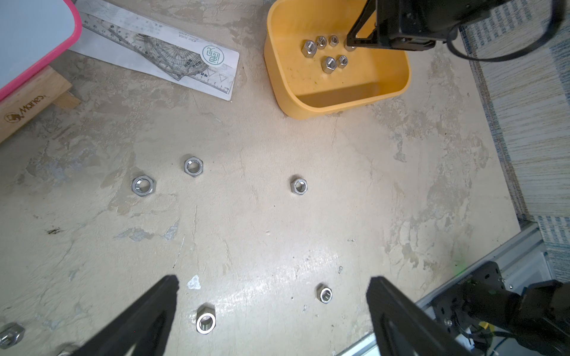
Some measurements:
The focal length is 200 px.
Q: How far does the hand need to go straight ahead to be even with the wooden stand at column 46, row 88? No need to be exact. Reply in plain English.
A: Roughly 145mm ahead of the tips.
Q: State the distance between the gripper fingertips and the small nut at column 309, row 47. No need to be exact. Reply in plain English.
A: About 364mm from the small nut at column 309, row 47.
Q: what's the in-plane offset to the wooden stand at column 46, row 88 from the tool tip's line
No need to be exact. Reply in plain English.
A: The offset is 223mm left and 70mm up.
